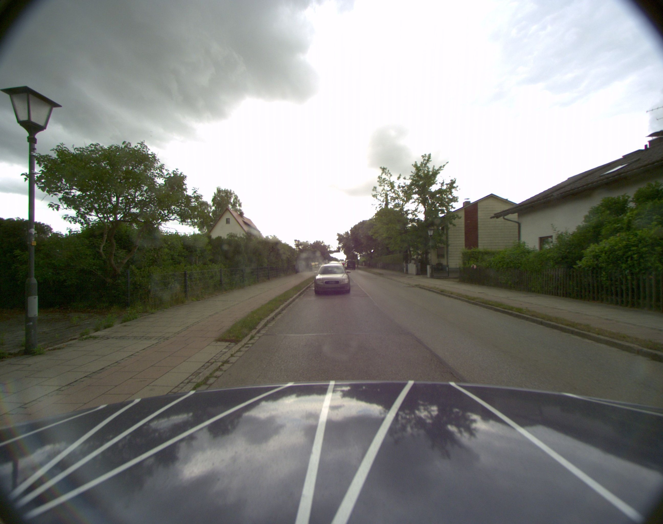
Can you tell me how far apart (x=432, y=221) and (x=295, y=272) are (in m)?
17.1

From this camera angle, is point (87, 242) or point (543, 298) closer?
point (87, 242)

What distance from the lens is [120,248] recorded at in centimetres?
815

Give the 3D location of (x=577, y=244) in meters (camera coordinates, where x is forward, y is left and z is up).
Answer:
(8.35, -8.77, 0.72)

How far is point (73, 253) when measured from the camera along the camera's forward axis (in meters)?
6.53

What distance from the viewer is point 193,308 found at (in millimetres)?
7862

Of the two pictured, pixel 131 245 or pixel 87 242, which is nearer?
pixel 131 245

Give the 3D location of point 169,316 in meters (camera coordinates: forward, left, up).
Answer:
(6.67, 4.69, -1.50)

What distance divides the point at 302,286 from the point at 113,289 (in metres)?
8.82

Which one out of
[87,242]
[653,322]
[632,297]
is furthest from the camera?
[87,242]

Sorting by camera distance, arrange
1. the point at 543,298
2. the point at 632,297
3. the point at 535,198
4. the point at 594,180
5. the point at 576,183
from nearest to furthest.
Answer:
the point at 632,297, the point at 543,298, the point at 594,180, the point at 576,183, the point at 535,198

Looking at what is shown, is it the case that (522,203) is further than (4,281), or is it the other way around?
(522,203)

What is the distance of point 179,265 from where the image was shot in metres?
10.5

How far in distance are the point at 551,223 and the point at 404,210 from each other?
44.9 feet

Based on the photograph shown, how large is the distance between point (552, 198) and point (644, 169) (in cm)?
375

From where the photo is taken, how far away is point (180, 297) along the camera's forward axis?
26.9 ft

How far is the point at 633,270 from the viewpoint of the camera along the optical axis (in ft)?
20.3

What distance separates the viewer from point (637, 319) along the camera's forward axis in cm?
574

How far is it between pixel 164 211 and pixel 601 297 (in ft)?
40.7

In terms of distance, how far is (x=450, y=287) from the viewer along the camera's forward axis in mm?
13120

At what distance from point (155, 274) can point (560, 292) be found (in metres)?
14.1

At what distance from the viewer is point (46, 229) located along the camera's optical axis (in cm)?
681

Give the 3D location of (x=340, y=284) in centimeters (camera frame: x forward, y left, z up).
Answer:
(1068, -35, -90)
